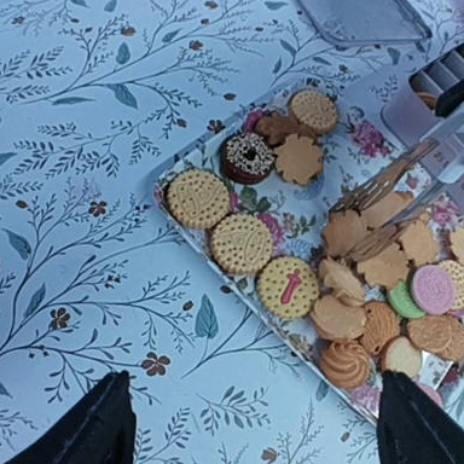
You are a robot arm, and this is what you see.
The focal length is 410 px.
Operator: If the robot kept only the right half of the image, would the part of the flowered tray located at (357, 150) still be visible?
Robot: yes
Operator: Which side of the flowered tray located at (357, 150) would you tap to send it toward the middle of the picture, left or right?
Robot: right
